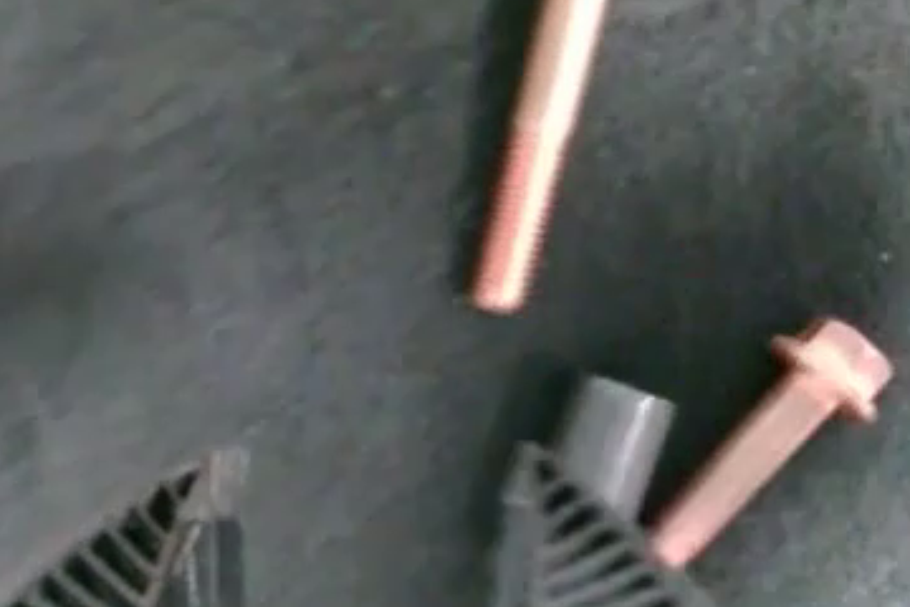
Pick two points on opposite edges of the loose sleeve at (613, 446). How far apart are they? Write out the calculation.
Real size ≈ 1.6 cm
Edge pixels: (559, 426), (656, 463)
Apparent size = √((656 - 559)² + (463 - 426)²) = 104 px
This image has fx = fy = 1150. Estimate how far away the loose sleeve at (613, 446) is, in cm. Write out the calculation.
Depth = focal length × real size / apparent size = 1150 × 1.6 / 104 = 17.7 cm
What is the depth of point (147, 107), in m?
0.17
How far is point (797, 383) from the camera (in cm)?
17.5
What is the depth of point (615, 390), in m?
0.18
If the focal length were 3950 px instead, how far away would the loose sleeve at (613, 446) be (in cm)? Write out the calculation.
Depth = focal length × real size / apparent size = 3950 × 1.6 / 104 = 60.8 cm
